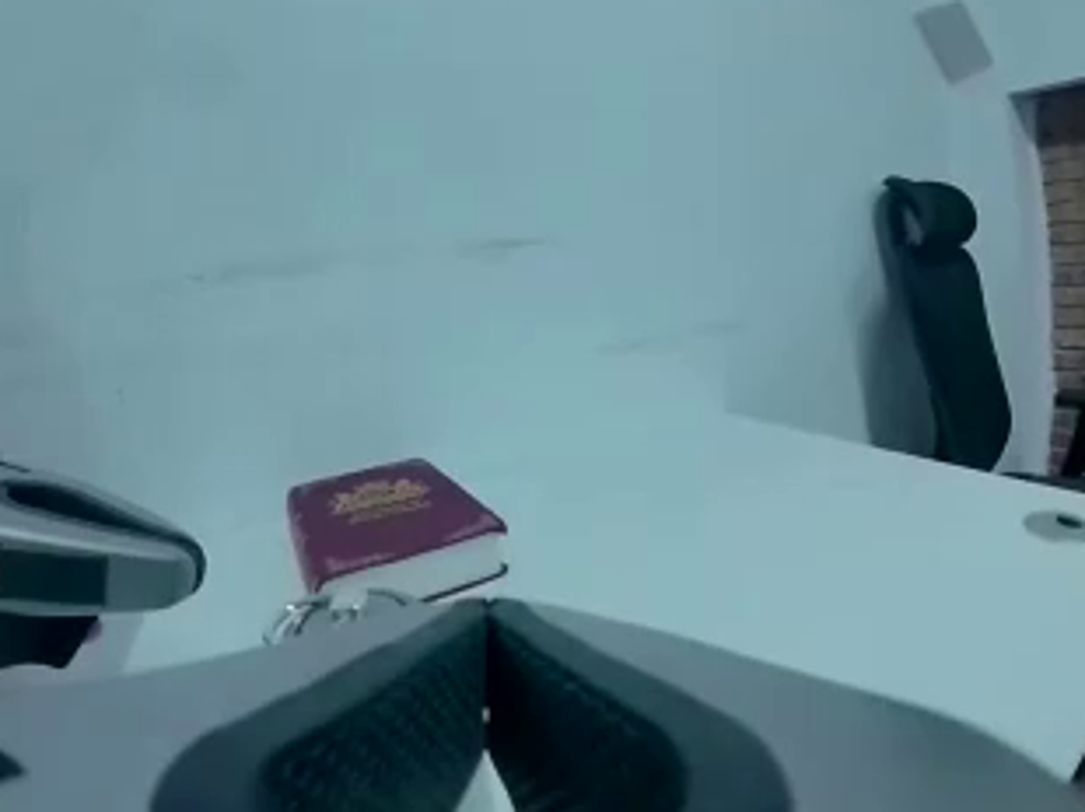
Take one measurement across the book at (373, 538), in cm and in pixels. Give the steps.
Physical size ≈ 17.0 cm
Edges: (294, 554), (490, 515)
Apparent size = sqrt((490 - 294)^2 + (554 - 515)^2) = 200 px
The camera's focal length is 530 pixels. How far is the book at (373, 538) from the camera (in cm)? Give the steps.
Distance = focal length * physical size / apparent size = 530 * 17.0 / 200 = 45.0 cm
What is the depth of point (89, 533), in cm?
16.6
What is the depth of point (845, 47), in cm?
94.7
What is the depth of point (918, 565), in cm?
34.0
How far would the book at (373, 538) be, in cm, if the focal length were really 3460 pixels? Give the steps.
Distance = focal length * physical size / apparent size = 3460 * 17.0 / 200 = 294.1 cm
